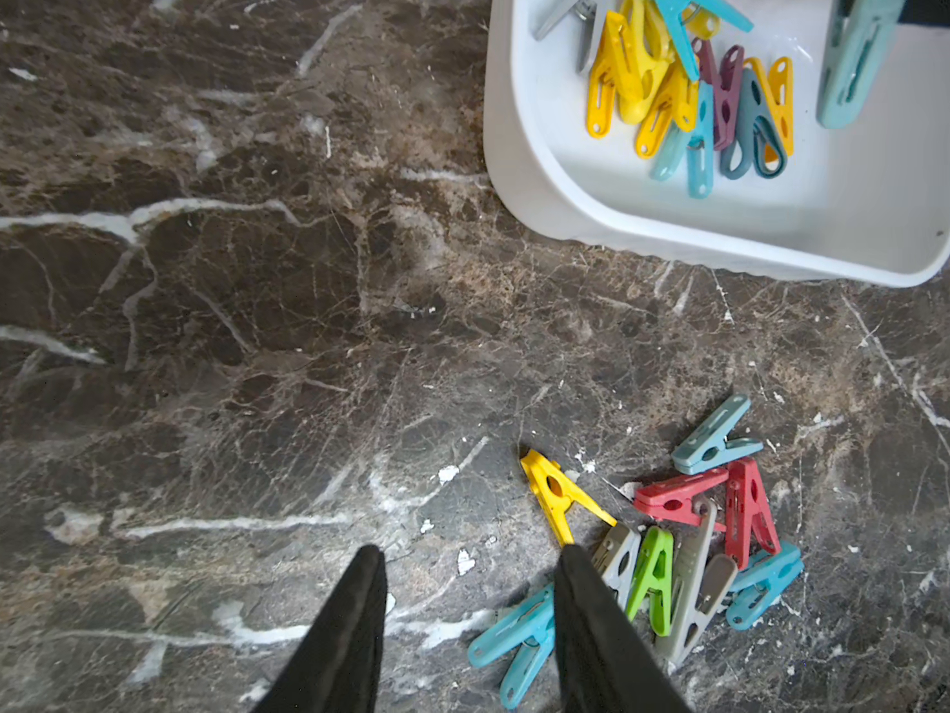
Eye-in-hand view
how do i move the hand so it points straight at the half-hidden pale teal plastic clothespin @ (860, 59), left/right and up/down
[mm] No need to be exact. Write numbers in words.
Right one hundred fifty millimetres, up ninety-eight millimetres.
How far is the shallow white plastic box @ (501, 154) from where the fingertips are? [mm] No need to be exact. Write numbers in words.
One hundred thirty-six millimetres.
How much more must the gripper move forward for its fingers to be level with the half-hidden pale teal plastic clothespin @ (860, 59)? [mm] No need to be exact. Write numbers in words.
One hundred twenty-seven millimetres.
